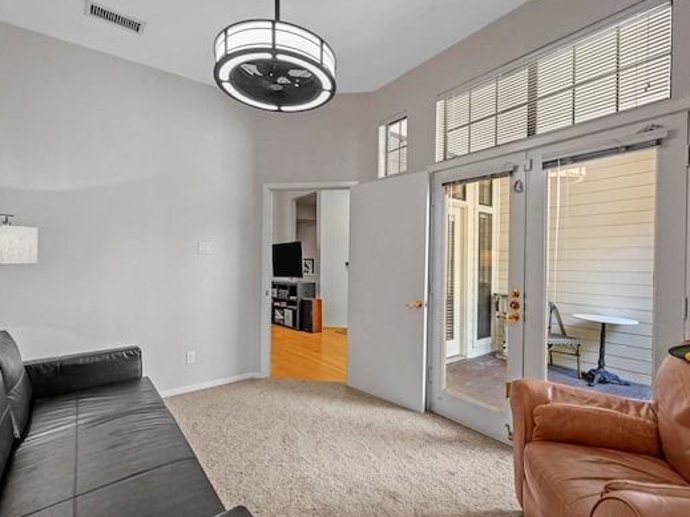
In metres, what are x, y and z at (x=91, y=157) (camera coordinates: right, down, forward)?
(-2.16, -0.86, 3.27)

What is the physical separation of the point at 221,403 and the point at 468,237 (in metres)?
2.63

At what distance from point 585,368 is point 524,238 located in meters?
0.93

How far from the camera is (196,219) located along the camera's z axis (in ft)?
12.5

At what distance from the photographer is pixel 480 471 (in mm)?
2308

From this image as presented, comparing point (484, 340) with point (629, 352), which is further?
point (484, 340)

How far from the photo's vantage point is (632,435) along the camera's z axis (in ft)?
5.33

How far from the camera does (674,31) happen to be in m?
1.95

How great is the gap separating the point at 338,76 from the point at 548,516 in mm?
3648

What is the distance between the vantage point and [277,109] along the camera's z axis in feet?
7.07

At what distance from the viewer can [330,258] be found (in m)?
7.72

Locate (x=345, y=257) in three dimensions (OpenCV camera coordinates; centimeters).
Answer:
(1, -2, 783)

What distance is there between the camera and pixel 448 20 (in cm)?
281

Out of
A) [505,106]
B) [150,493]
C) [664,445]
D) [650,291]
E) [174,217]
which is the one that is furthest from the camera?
[174,217]

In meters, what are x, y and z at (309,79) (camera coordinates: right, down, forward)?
(-0.18, -0.90, 1.91)

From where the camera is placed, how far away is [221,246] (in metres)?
3.97

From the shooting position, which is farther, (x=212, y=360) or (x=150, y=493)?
(x=212, y=360)

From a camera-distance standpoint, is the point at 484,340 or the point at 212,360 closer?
the point at 484,340

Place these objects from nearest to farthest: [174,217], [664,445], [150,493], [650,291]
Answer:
[150,493] < [664,445] < [650,291] < [174,217]

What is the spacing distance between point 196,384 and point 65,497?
8.47 ft

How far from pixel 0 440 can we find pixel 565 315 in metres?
3.01

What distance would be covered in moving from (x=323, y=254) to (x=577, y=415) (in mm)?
6218

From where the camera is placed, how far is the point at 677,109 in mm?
1911
